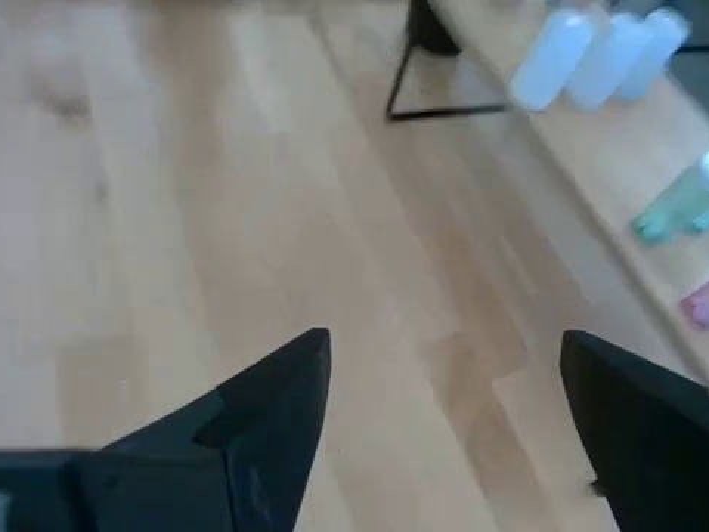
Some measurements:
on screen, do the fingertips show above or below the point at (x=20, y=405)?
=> Above.
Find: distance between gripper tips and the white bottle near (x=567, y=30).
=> Approx. 26.9 cm.
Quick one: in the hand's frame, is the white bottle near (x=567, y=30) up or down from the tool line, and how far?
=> 8.7 cm up.
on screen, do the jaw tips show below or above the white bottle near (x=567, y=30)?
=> Below.
